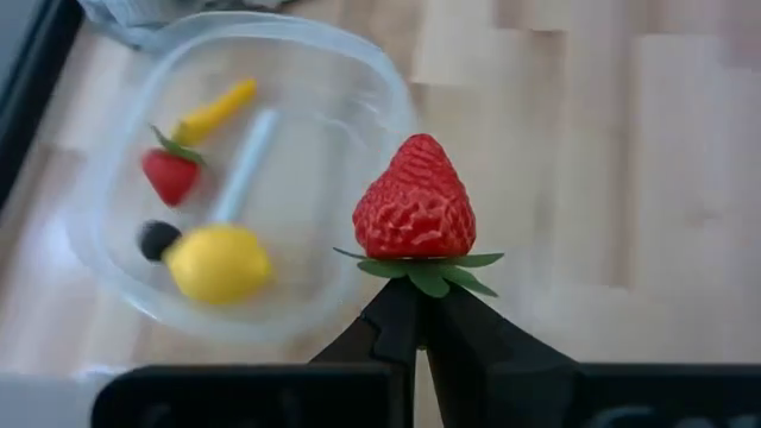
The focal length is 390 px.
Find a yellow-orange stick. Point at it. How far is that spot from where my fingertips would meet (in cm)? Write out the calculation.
Where the fingertips would meet: pixel (419, 285), depth ≈ 11.0 cm
Yellow-orange stick: pixel (217, 109), depth ≈ 25.2 cm
Ahead = object depth − fingertip depth = 25.2 − 11.0 = 14.2 cm
Right of the fingertips ≈ -12.0 cm
Down from the fingertips ≈ -9.0 cm
Total distance = √(ahead² + right² + down²) = √(14.2² + (-12.0)² + (-9.0)²) = 20.7 cm
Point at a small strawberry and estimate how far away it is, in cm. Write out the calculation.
Pixel: (170, 174)
Opposite edges: (154, 188), (179, 147)
Size in pixels = √((179 − 154)² + (188 − 147)²) = 48 px
Physical size ≈ 3.0 cm
Depth = focal length × physical size ÷ size in pixels = 390 × 3.0 ÷ 48 = 24.4 cm
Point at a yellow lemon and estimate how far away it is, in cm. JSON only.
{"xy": [217, 264], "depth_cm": 21.4}
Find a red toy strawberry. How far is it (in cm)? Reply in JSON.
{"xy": [415, 214], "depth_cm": 10.5}
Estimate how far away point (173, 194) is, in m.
0.239
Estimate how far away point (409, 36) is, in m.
0.282
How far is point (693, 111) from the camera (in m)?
0.246
